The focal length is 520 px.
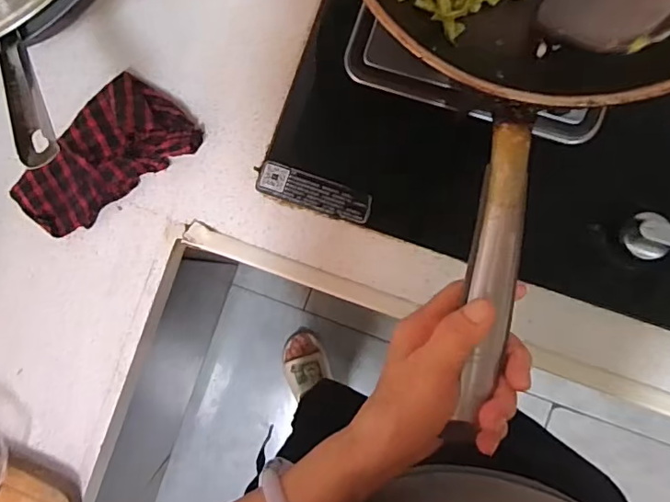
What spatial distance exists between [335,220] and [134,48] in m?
0.270

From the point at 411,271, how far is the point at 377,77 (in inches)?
7.38

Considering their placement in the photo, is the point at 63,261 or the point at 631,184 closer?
the point at 63,261

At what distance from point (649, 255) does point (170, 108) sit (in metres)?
0.440

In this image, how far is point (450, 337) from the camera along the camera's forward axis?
0.322 metres

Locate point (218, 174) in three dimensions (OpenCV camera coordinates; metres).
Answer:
(-0.117, -0.076, 0.502)

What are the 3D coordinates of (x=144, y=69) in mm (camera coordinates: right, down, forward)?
(-197, -187, 510)

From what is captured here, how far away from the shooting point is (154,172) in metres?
0.490

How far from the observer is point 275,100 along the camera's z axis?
509mm

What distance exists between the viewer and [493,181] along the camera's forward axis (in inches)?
14.09

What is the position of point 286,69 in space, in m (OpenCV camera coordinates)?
(-0.051, -0.178, 0.511)

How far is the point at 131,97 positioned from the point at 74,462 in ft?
1.184

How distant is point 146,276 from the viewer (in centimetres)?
49.4

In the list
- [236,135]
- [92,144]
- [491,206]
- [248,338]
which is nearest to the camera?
[491,206]

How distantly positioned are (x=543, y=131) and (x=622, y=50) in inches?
4.42

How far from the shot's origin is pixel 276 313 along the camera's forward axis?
4.171 ft

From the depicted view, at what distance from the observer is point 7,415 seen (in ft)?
1.583

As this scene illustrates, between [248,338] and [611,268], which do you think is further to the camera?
[248,338]

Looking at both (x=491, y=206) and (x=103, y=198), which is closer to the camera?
(x=491, y=206)

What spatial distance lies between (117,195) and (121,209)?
0.017 m

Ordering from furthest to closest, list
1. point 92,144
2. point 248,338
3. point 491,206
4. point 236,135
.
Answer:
1. point 248,338
2. point 236,135
3. point 92,144
4. point 491,206

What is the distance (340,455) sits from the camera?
332mm

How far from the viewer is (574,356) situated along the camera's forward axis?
0.517 m
